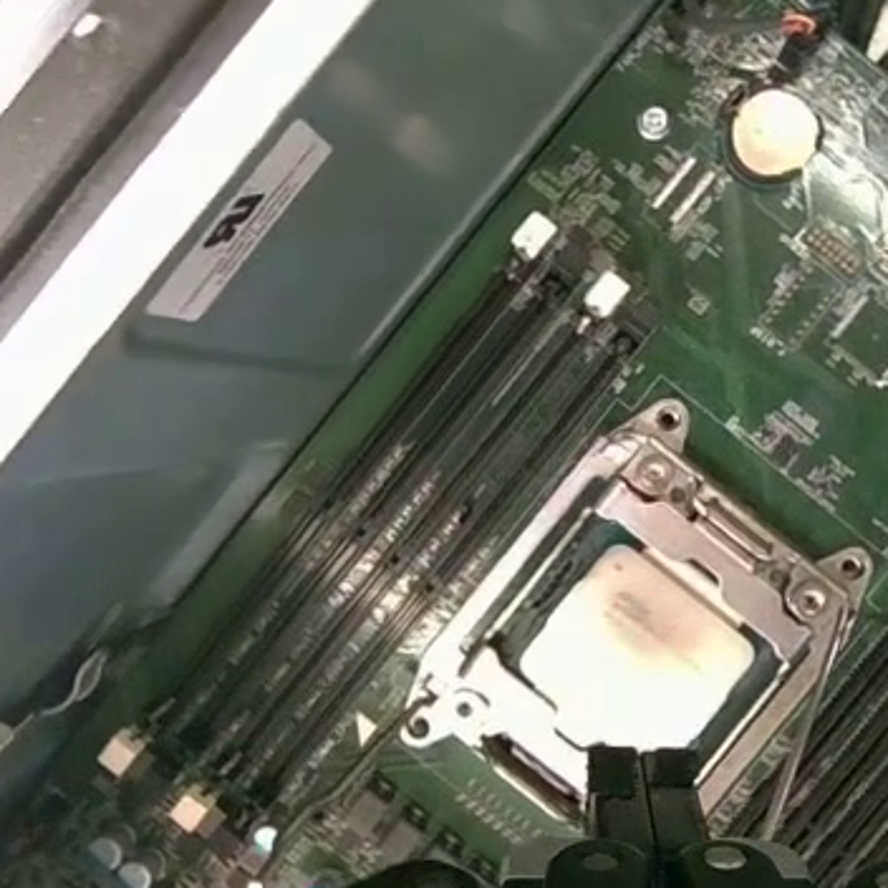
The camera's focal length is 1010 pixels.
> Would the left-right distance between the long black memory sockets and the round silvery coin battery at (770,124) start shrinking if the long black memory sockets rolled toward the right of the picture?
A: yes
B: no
A: yes
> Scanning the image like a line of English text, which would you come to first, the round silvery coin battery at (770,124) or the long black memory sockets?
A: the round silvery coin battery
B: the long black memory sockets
B: the long black memory sockets
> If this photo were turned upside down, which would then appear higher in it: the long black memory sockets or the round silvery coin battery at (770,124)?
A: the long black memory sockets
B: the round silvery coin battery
A: the long black memory sockets
